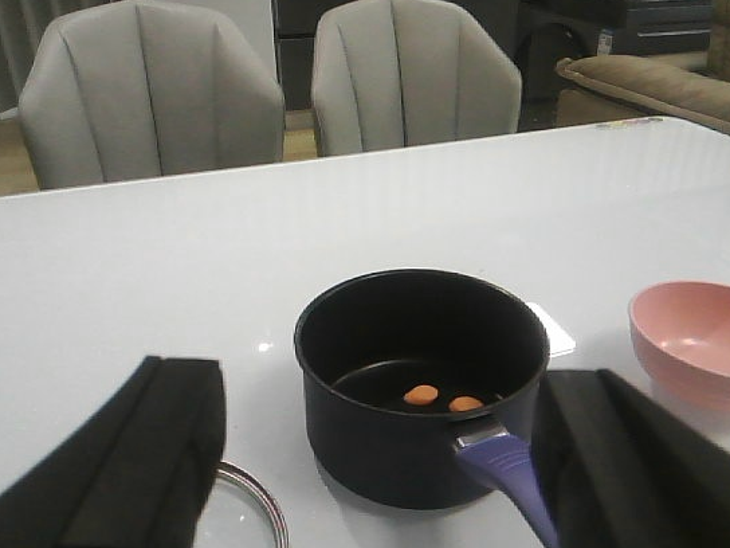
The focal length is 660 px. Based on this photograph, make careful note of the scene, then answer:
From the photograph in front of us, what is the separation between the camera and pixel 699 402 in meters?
0.476

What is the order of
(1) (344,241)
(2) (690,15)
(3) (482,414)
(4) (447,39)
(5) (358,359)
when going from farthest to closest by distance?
1. (2) (690,15)
2. (4) (447,39)
3. (1) (344,241)
4. (5) (358,359)
5. (3) (482,414)

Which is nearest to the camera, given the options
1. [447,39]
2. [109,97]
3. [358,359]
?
[358,359]

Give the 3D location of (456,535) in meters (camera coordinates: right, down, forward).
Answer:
(0.056, 0.159, 0.409)

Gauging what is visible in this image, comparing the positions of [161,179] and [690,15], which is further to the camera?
[690,15]

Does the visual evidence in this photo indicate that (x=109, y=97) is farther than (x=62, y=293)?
Yes

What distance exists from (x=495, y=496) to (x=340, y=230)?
1.349 feet

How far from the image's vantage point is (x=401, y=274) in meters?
0.505

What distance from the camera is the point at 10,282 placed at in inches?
26.58

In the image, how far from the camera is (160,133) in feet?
4.465

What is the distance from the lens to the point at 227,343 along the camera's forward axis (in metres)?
0.580

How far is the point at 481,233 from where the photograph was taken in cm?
76.7

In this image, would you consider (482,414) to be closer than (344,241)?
Yes

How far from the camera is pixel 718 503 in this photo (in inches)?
2.91

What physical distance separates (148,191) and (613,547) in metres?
0.866

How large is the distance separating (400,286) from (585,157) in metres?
0.590

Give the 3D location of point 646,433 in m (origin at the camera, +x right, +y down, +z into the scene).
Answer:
(0.038, 0.022, 0.090)

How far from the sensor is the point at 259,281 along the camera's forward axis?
67.3 centimetres

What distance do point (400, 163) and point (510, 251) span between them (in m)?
0.296

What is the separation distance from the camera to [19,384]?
1.763 ft

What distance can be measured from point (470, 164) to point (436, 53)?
23.01 inches

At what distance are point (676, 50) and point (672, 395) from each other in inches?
73.87

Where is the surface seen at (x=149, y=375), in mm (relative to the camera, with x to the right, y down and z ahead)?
(-33, 15, 102)
